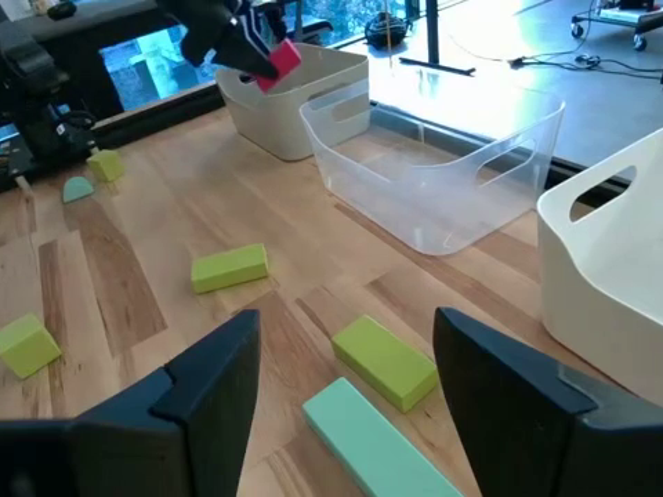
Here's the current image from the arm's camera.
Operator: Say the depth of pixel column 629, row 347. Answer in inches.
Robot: 8.5
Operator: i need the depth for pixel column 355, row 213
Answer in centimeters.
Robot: 41.7
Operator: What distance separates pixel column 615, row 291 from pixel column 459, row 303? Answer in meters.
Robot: 0.094
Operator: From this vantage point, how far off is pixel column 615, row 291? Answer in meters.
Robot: 0.288
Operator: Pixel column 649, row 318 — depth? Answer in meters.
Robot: 0.196
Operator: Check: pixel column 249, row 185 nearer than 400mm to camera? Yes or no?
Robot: No.
